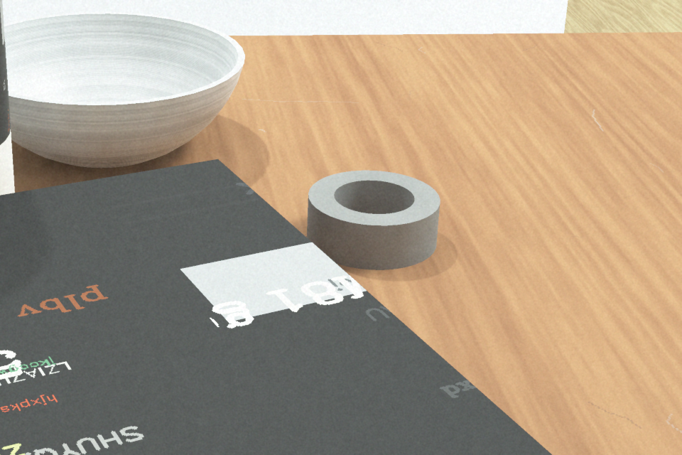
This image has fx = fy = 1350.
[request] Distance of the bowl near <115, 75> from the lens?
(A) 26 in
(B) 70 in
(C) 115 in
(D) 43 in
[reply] A
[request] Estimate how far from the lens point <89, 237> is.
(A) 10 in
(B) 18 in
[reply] B
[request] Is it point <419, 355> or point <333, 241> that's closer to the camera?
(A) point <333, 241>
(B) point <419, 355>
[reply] B
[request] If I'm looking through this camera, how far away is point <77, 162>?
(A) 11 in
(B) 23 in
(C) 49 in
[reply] B
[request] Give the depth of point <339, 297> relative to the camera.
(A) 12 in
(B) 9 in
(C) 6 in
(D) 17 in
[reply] D
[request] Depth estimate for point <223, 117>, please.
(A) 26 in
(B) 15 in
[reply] A
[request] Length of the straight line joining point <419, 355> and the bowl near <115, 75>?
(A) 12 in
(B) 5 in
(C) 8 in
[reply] A
